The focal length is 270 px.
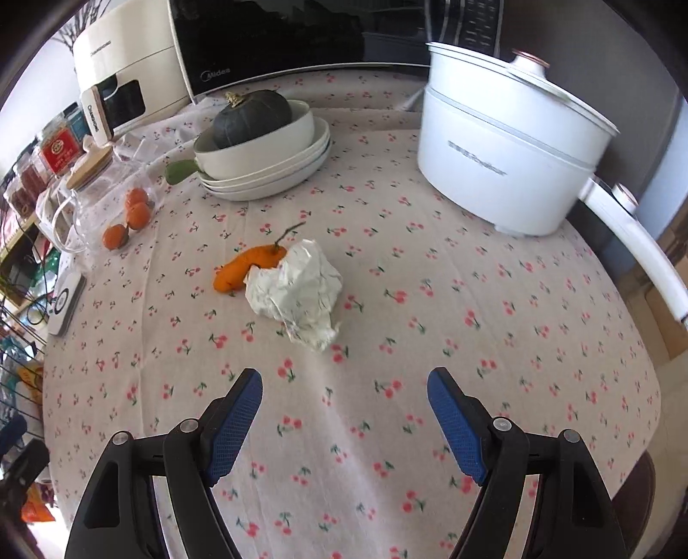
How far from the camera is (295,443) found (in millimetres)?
162

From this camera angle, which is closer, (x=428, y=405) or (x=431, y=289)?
(x=428, y=405)

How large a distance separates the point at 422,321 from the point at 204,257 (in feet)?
0.723

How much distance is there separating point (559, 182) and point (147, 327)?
0.426m

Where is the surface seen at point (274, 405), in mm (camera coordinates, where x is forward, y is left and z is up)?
(176, 51, -74)

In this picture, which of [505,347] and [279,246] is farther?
[279,246]

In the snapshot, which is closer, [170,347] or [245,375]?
[245,375]

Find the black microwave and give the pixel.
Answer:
(280, 38)

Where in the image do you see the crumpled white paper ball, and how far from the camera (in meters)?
[297,293], 0.162 meters

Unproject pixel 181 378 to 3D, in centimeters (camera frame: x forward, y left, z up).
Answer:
(18.3, 13.6, -6.3)

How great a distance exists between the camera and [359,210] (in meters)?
0.263

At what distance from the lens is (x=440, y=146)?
9.02 inches

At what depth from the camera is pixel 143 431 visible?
0.156 meters

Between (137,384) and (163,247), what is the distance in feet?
0.539

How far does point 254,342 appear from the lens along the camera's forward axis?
200 millimetres

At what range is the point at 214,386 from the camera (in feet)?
0.595

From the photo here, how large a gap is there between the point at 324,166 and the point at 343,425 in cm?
29.7

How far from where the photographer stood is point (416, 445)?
151mm

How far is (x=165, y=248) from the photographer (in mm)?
255

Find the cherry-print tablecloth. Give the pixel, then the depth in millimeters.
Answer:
(430, 344), 189 millimeters
